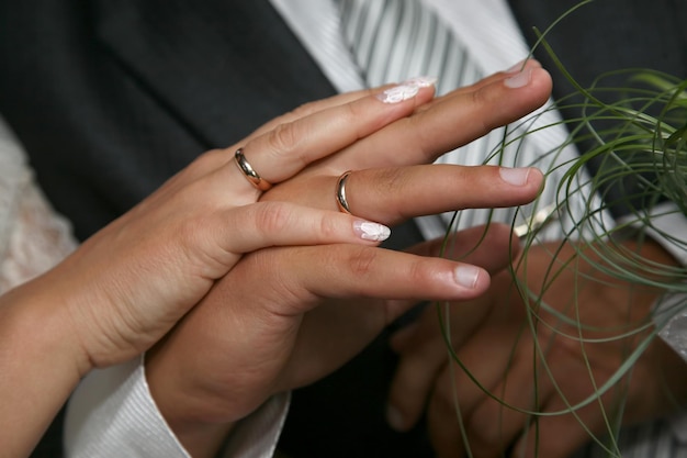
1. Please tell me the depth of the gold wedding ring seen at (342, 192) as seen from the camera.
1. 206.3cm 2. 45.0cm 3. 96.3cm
2. 45.0cm
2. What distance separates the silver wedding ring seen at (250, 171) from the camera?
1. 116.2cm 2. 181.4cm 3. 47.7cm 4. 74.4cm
3. 47.7cm
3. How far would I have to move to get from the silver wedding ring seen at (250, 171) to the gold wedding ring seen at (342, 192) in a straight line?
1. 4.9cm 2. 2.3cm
1. 4.9cm
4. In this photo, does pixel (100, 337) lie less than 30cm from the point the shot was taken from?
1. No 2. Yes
1. No
